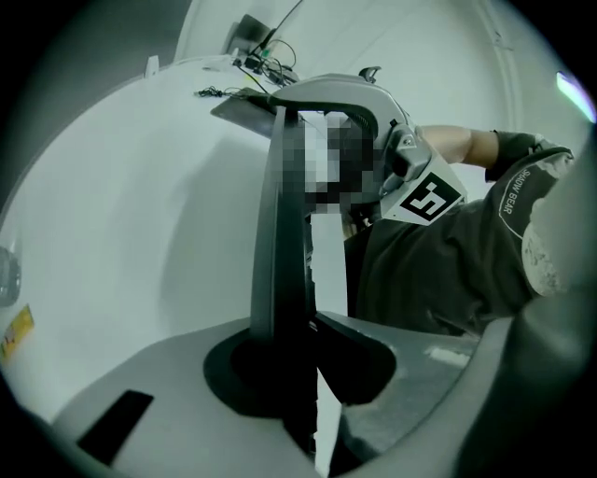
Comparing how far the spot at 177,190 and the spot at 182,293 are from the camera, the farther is the spot at 177,190.
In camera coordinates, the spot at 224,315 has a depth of 12 cm.
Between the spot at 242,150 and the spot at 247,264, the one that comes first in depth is the spot at 247,264.
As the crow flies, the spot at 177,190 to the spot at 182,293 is 12 cm.
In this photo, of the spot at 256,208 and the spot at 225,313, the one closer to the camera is the spot at 225,313.
